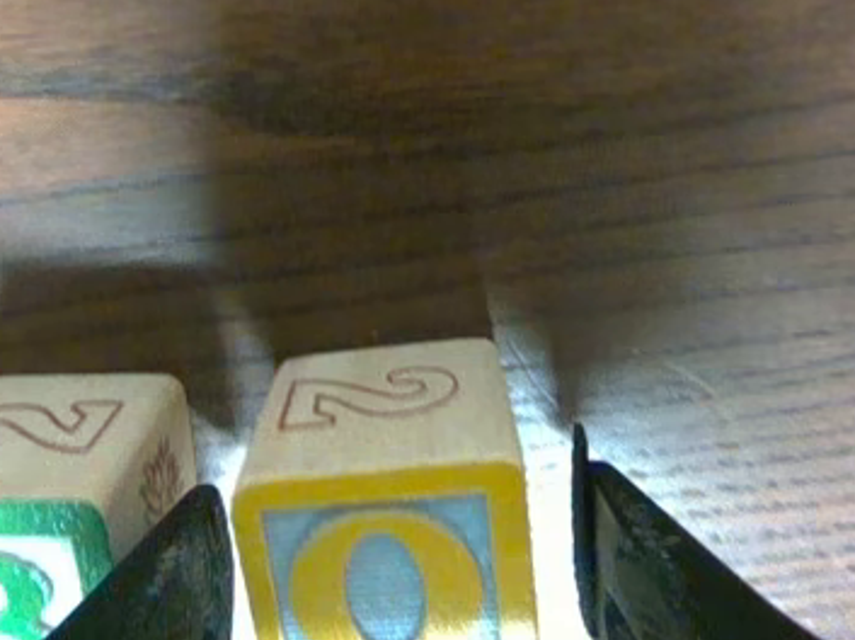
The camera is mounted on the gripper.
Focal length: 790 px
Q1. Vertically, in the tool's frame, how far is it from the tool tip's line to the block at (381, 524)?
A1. Up: 0.013 metres.

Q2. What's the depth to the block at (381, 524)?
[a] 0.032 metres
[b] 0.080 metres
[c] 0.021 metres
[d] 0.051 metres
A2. b

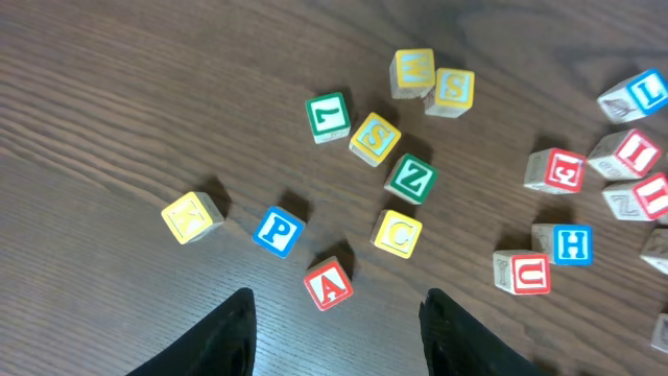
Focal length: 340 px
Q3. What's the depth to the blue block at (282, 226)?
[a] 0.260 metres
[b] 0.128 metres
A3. a

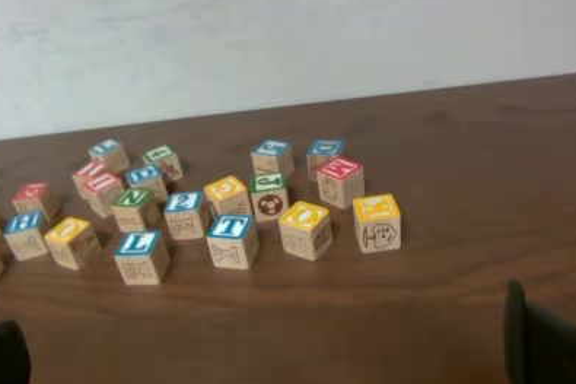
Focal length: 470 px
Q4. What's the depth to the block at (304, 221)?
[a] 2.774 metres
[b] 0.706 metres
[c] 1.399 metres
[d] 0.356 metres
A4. d

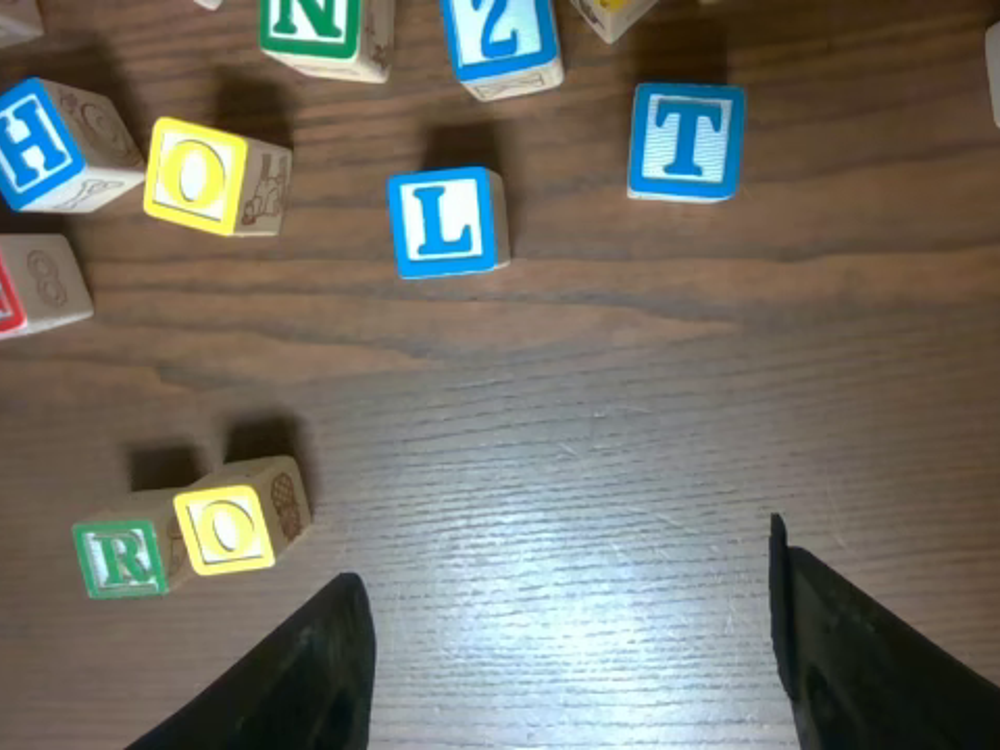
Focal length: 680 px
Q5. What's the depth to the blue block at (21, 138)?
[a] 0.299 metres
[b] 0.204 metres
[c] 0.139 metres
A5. b

